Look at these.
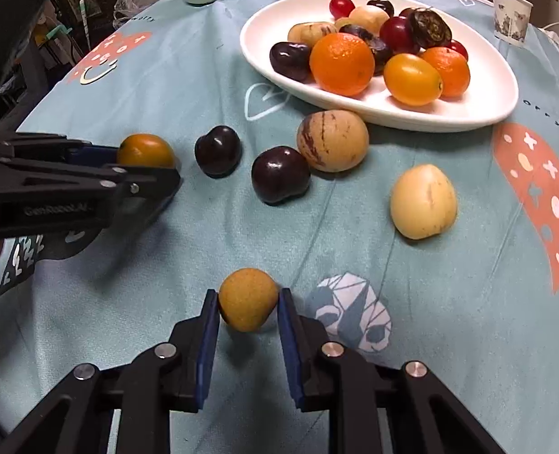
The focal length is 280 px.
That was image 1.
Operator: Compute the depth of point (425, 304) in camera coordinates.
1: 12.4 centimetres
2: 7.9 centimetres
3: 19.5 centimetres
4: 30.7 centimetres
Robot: 1
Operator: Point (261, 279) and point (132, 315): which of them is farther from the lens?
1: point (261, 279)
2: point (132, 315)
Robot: 2
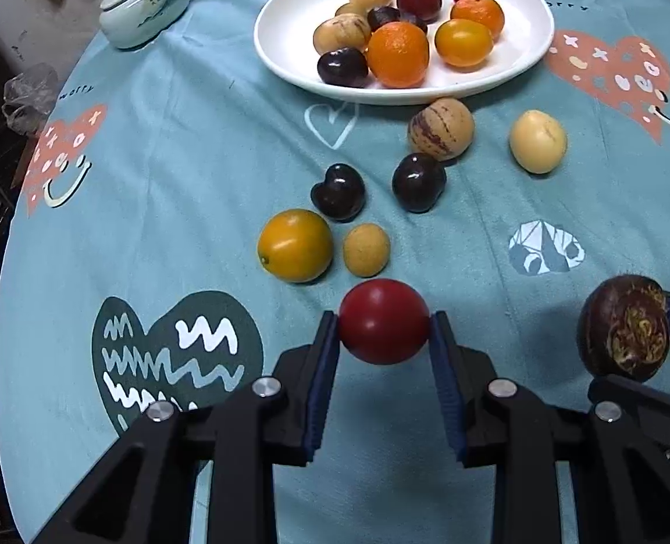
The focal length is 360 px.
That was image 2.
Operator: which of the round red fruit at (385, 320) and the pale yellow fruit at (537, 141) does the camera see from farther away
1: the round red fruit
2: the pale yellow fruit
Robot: 2
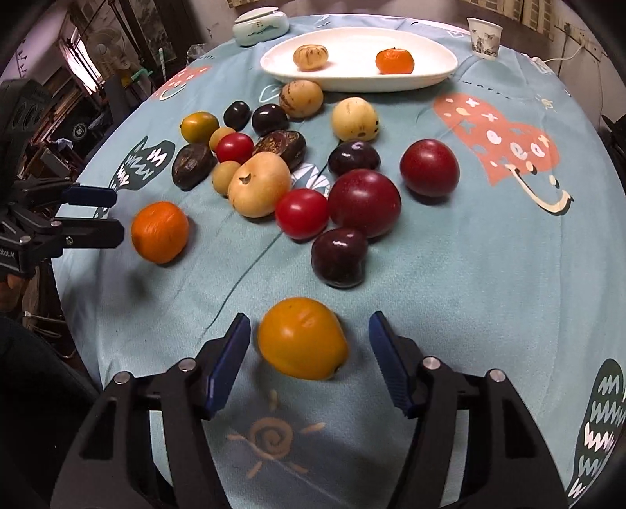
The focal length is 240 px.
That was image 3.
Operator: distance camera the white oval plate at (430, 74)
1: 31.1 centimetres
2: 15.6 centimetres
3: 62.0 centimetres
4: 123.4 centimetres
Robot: 2
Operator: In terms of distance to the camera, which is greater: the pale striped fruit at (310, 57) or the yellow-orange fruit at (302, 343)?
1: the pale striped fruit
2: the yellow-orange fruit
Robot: 1
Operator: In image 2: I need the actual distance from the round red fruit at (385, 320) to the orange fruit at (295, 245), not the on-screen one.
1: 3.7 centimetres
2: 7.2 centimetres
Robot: 2
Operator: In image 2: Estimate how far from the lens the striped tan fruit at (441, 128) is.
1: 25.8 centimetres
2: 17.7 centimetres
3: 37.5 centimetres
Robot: 2
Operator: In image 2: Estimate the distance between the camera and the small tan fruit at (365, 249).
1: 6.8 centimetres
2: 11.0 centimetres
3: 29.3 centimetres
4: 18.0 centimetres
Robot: 4
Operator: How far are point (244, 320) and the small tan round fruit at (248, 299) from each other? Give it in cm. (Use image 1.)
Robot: 0.9 centimetres
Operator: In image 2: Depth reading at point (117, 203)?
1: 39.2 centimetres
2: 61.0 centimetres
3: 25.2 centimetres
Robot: 3
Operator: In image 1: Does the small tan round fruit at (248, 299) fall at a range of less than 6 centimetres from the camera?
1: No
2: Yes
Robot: 1
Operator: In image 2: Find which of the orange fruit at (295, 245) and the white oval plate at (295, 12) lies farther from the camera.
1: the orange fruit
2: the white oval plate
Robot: 2
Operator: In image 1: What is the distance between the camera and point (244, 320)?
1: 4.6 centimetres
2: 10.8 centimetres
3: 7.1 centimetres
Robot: 2
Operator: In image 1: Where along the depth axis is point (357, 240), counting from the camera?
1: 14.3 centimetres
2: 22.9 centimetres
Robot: 1
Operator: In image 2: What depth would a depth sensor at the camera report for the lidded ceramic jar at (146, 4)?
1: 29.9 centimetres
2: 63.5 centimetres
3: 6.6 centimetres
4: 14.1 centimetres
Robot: 1
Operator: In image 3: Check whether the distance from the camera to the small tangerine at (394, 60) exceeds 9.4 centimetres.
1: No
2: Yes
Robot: 2
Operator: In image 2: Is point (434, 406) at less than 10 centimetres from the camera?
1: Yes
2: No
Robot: 2
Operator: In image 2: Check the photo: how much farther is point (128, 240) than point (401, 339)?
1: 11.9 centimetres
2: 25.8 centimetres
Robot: 1
